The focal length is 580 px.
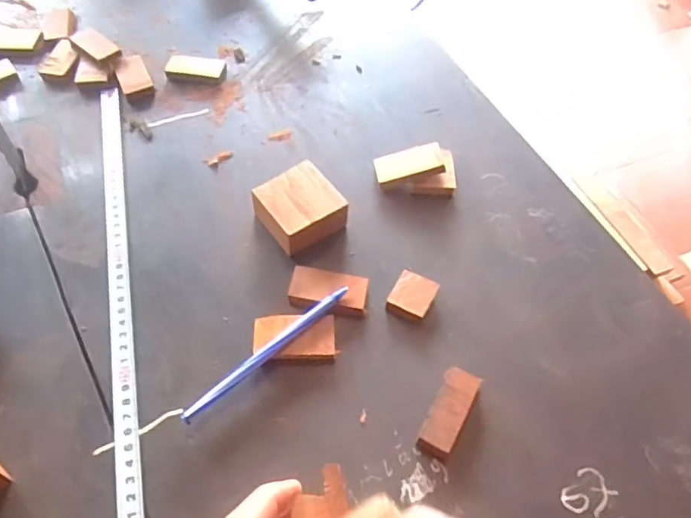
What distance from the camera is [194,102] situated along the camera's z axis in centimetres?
53.3

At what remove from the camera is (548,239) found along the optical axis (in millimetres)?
457

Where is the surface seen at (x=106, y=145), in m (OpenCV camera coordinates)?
(-0.210, -0.100, 0.496)

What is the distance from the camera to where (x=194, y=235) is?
0.444 metres

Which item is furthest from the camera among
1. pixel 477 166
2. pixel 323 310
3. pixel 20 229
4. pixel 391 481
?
pixel 477 166

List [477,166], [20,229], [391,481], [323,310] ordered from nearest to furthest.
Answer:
[391,481], [323,310], [20,229], [477,166]

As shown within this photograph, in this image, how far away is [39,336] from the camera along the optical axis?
0.390 meters

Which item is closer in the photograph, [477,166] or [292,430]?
[292,430]

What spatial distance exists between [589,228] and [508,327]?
0.393 ft

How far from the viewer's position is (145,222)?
0.449 m

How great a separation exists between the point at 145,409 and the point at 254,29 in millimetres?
420

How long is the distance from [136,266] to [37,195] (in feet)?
0.395

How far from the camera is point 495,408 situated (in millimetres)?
377

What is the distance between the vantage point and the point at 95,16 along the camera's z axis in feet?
1.979

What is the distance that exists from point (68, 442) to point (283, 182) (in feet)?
0.765

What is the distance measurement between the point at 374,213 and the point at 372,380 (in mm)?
144

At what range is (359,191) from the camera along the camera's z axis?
0.480 m

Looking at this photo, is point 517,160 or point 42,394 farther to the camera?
point 517,160

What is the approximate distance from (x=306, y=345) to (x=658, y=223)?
62.26 inches

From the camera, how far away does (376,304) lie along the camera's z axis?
41.5 centimetres

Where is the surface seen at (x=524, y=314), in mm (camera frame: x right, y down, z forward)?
(127, 40, 420)

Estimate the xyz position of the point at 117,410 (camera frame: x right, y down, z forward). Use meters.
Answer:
(-0.147, 0.097, 0.362)
